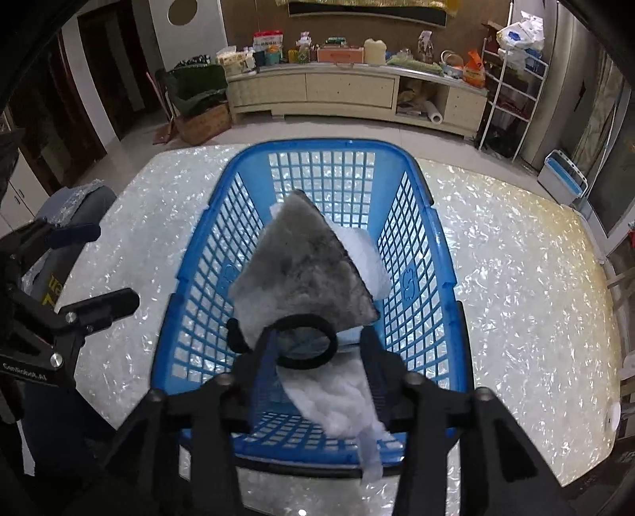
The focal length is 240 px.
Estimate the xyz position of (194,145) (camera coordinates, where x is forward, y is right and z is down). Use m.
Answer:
(1.311, -0.835, -0.831)

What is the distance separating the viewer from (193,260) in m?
0.13

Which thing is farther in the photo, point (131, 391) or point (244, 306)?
point (131, 391)

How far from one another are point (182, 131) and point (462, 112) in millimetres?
1833

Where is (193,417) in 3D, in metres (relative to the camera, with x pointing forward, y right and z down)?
(0.058, -0.039, 0.046)

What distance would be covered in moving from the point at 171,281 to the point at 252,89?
153.2 centimetres

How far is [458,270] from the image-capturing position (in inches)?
10.60

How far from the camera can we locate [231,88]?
1.20 m

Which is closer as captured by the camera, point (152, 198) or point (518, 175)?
point (152, 198)

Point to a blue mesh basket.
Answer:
[412,282]

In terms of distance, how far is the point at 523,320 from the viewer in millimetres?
226

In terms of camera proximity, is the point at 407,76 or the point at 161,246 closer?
the point at 161,246

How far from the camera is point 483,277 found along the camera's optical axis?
0.26 metres

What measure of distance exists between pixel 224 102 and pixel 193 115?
0.781 feet

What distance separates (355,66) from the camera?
101.3 cm

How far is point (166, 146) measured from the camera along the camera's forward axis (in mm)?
1423

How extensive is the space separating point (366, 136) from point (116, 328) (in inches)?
56.49

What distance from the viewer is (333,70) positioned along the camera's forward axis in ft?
3.48

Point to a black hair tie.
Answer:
[331,337]
